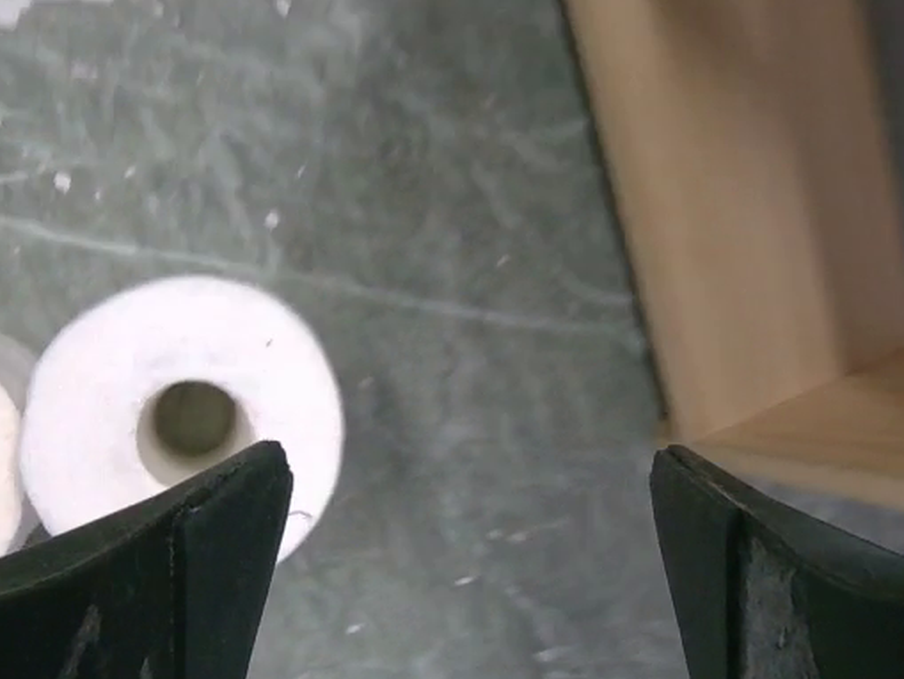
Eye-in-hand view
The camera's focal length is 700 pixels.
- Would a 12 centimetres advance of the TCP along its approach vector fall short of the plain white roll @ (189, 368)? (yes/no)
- No.
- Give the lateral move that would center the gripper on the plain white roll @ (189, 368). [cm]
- 10.3 centimetres left.
